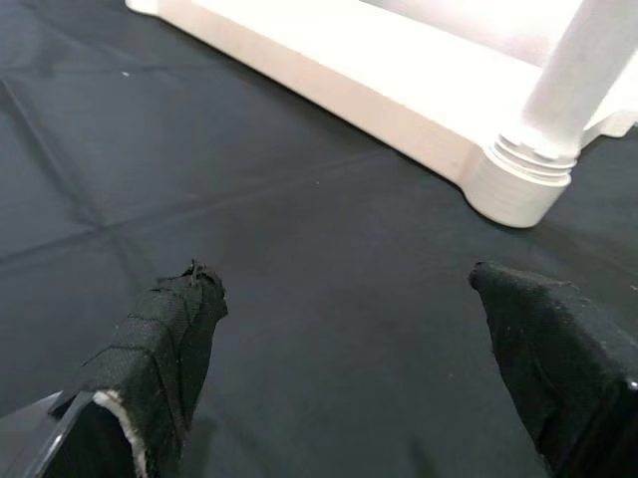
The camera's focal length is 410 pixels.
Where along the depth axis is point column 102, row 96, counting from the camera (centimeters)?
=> 26.8
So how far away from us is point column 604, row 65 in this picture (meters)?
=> 0.204
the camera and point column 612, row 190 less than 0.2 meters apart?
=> Nope.
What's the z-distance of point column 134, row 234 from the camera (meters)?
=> 0.172
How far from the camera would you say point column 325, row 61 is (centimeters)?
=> 32.5
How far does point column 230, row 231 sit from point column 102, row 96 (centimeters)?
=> 16.1
